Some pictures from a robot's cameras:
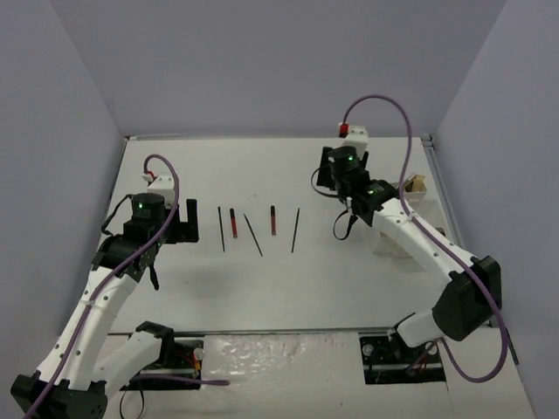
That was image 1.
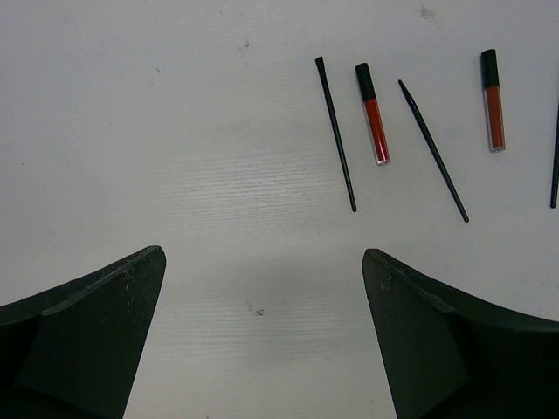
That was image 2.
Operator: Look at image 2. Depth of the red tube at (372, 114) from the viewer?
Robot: It's roughly 33.9 cm from the lens.
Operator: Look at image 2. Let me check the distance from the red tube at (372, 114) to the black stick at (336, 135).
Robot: I'd say 4.1 cm.
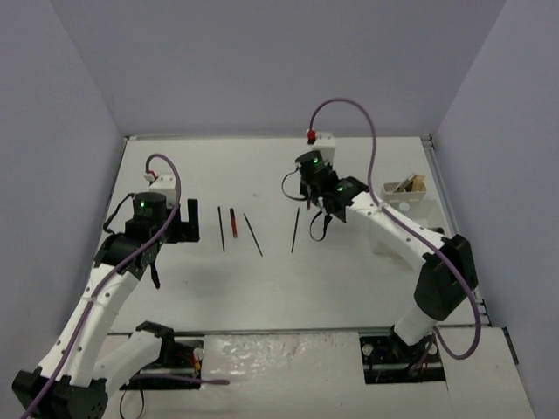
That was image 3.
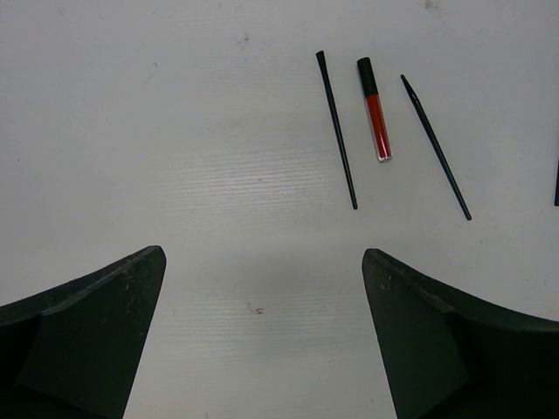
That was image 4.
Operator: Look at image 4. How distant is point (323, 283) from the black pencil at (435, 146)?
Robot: Close to 17.5 cm.
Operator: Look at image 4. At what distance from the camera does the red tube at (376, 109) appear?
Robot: Around 33.1 cm.
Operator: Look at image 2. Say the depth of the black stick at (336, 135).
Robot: It's about 34.5 cm away.
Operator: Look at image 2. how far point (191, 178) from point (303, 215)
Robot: The distance is about 11.9 cm.
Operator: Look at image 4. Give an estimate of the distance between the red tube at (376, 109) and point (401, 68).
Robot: roughly 5.5 cm
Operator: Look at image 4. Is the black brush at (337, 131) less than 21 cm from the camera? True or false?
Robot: False.
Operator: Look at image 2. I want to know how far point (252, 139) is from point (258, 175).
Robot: They're about 3.7 cm apart.
